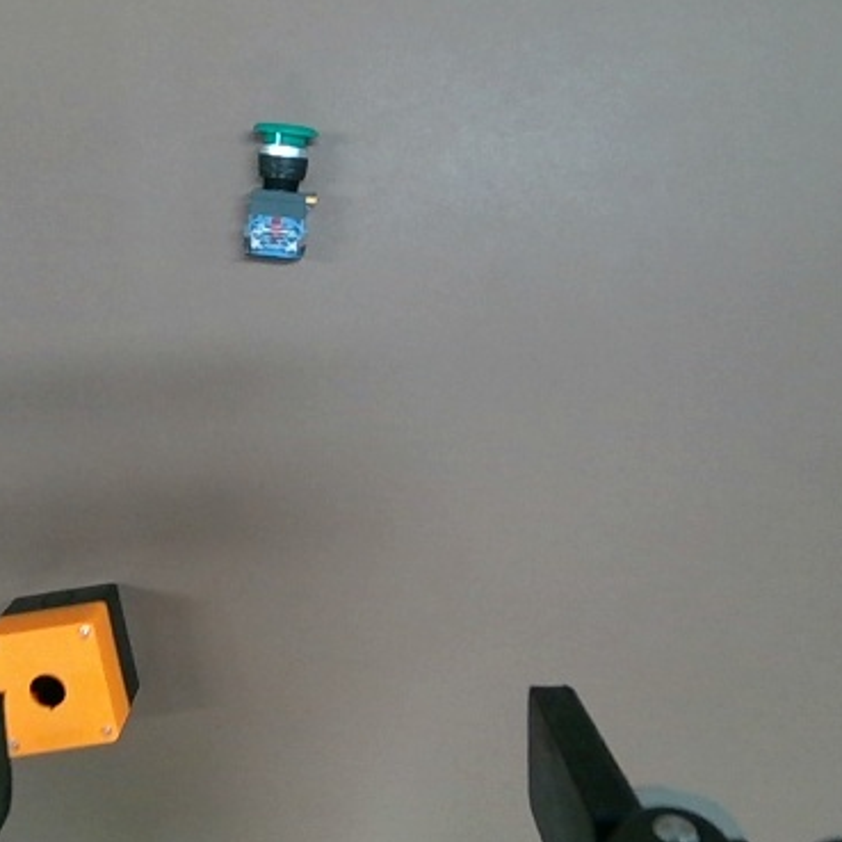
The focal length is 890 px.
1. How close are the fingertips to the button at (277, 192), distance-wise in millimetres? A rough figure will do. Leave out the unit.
402
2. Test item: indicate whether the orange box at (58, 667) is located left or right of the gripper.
left
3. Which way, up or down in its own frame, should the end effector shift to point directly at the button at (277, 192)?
up
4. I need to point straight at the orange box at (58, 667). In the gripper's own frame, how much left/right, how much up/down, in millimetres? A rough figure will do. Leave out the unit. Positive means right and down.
(-147, 152)
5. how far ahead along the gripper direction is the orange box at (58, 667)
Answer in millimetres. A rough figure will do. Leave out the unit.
349
